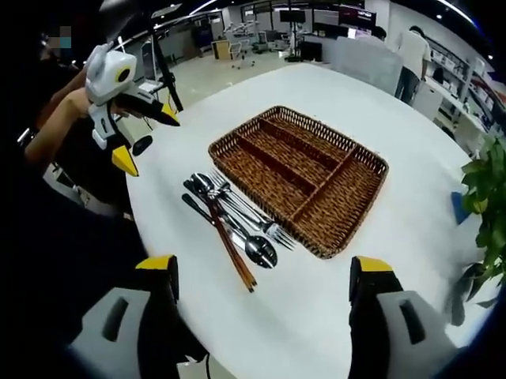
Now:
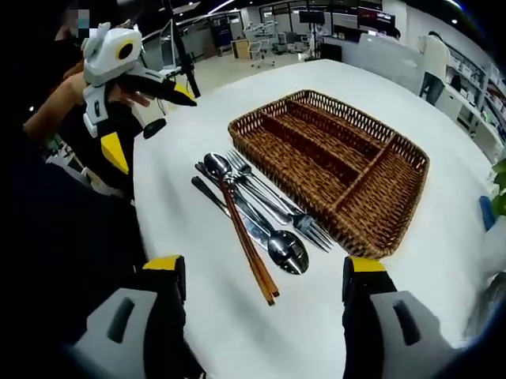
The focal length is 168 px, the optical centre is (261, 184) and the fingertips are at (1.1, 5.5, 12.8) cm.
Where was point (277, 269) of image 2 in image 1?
[254, 265]
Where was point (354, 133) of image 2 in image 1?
[316, 149]
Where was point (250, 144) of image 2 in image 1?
[227, 165]
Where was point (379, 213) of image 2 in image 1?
[336, 217]
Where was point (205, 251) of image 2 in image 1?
[197, 254]
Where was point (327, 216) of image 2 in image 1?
[288, 224]
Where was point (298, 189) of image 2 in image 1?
[265, 203]
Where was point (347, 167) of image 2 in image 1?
[306, 182]
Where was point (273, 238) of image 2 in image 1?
[250, 242]
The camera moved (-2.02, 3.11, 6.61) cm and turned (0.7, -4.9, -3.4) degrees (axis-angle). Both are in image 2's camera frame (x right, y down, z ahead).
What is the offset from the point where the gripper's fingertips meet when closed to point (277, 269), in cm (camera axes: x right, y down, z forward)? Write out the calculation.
Match in image 1: (254, 265)
Lens distortion: too large to triangulate
Depth by eye ≈ 19.8 cm
Right of the camera ≈ 2.0 cm
Down from the camera ≈ 11.0 cm
Offset = (right, down, depth) - fingertips = (2.0, 11.0, 19.8) - (1.1, 5.5, 12.8) = (0.9, 5.5, 7.0) cm
Is that point where the fingertips would close? no
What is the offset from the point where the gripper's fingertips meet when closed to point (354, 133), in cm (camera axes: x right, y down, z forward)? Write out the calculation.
Match in image 1: (316, 149)
Lens distortion: too large to triangulate
Depth by eye ≈ 26.6 cm
Right of the camera ≈ 17.2 cm
Down from the camera ≈ -9.5 cm
Offset = (right, down, depth) - fingertips = (17.2, -9.5, 26.6) - (1.1, 5.5, 12.8) = (16.1, -15.0, 13.8) cm
Is that point where the fingertips would close? no
